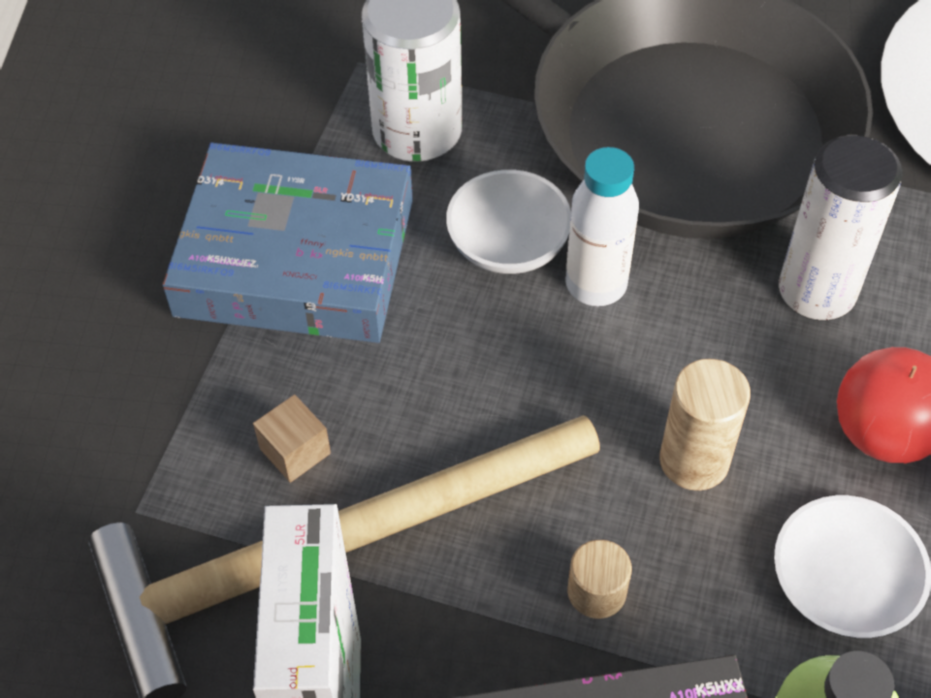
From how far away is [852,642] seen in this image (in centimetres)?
84.9

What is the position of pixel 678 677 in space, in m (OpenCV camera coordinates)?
(0.100, 0.154, 0.674)

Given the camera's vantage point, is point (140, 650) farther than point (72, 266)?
No

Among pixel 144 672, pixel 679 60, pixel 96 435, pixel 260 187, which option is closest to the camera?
pixel 144 672

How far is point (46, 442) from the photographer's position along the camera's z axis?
36.60 inches

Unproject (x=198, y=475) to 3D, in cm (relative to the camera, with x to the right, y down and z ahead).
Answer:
(-17.0, 8.0, 91.4)

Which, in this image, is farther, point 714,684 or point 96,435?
point 96,435

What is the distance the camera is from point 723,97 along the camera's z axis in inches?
42.64

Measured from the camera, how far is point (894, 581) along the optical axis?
866 mm

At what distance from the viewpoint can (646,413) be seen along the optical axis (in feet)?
3.073

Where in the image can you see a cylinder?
[703, 423]

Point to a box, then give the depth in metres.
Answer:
(305, 608), 0.677 metres

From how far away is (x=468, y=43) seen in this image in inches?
44.24

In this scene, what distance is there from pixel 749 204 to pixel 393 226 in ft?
0.844

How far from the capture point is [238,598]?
869 millimetres

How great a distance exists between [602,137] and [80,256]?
0.386 m

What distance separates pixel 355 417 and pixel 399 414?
28mm

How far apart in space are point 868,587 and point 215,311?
45.5 centimetres

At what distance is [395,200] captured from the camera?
986mm
